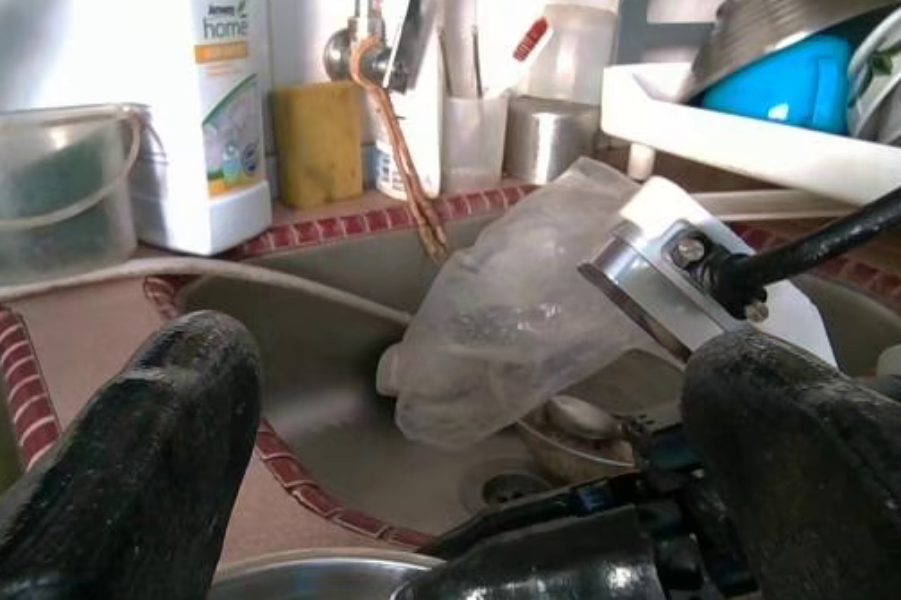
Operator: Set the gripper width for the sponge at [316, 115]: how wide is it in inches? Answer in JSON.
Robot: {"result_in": 2.6}
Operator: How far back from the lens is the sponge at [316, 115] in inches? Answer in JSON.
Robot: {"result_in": 21.0}
